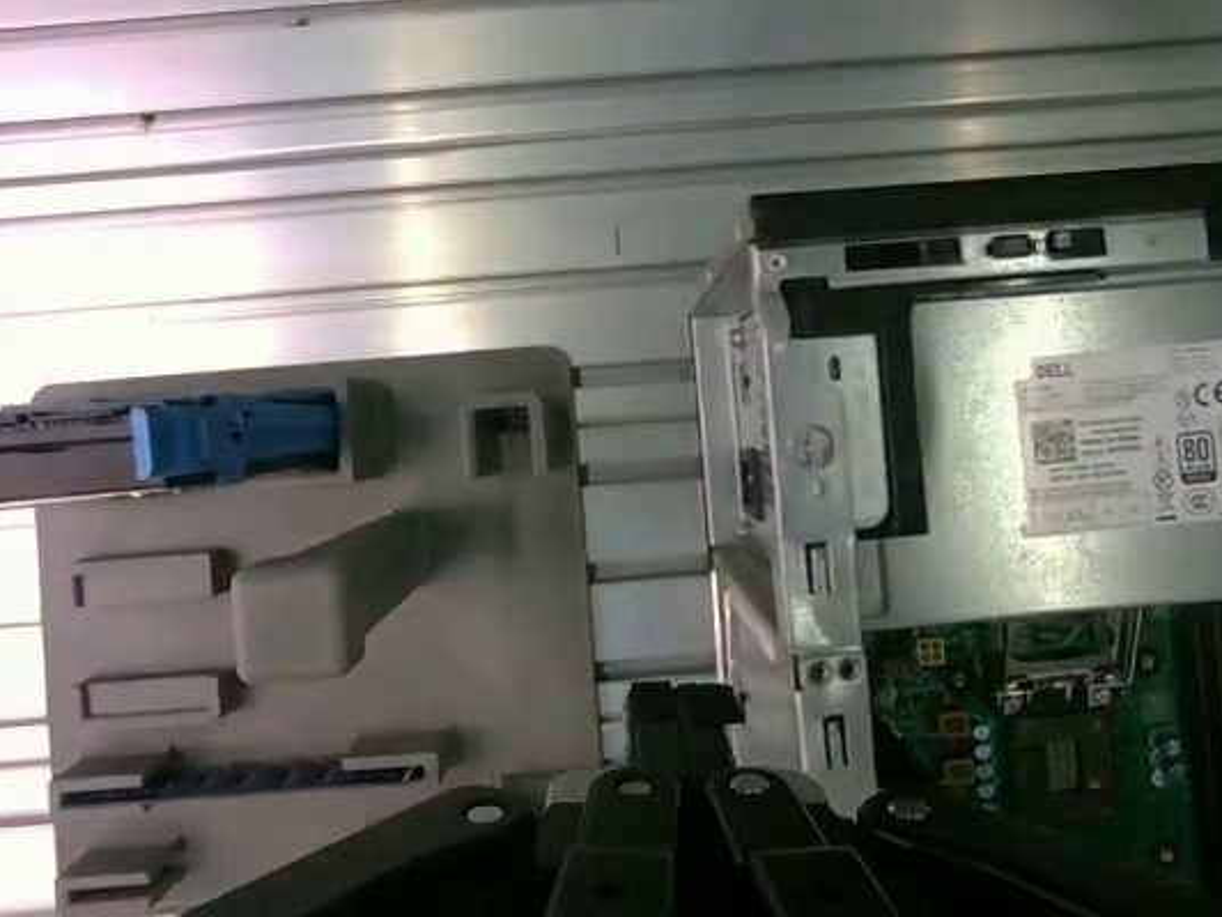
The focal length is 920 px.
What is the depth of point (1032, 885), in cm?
9.4
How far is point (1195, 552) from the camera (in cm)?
21.4
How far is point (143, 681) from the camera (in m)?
0.35
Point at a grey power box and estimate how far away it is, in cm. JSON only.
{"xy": [1027, 394], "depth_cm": 21.5}
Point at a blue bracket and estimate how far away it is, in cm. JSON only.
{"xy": [221, 435], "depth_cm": 23.1}
